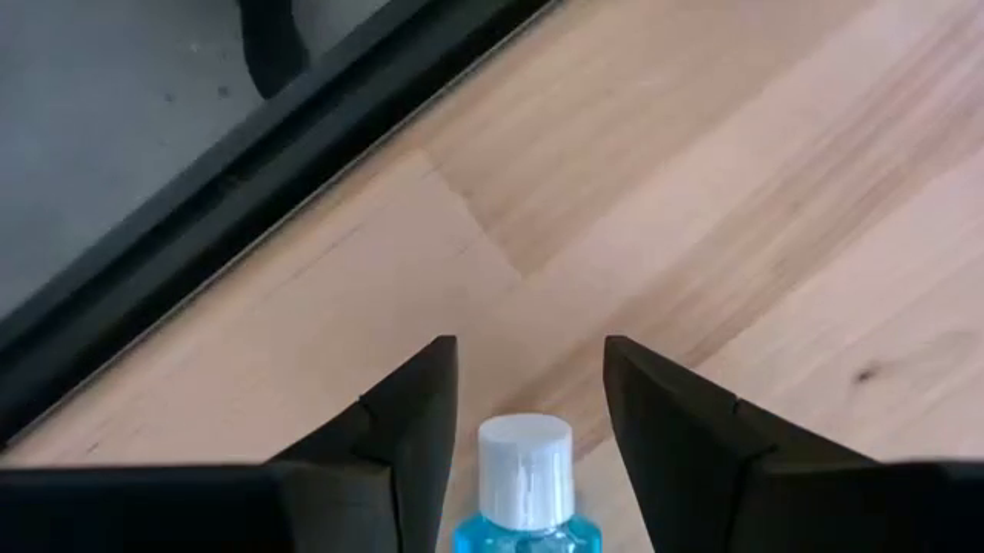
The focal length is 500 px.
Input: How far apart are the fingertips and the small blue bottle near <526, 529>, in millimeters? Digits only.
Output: 42
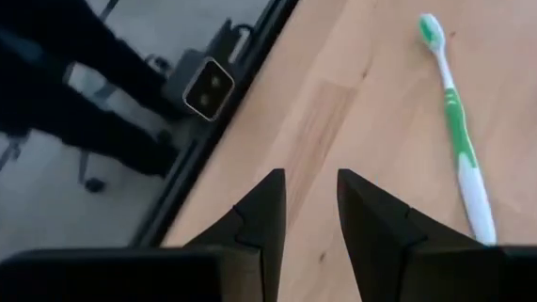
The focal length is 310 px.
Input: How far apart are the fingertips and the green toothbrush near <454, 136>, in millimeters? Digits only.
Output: 154
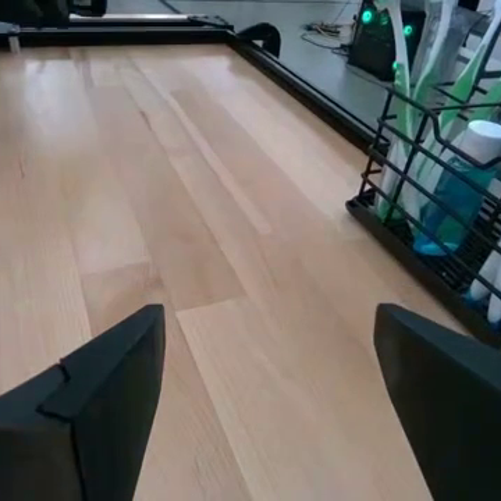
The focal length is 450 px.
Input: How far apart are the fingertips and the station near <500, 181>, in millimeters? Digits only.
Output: 222
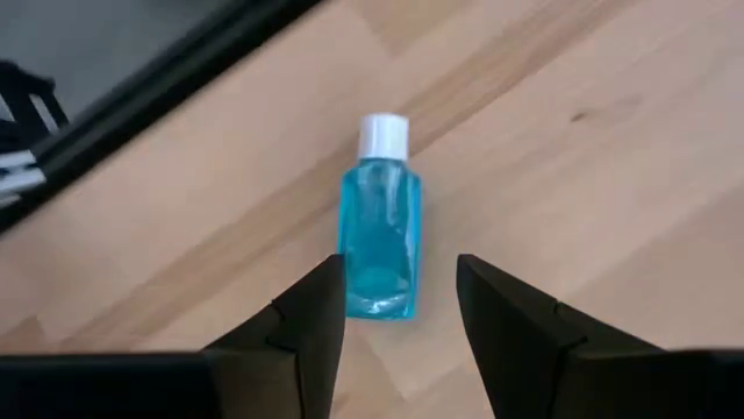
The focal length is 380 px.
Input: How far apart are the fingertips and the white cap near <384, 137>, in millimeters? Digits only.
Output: 77
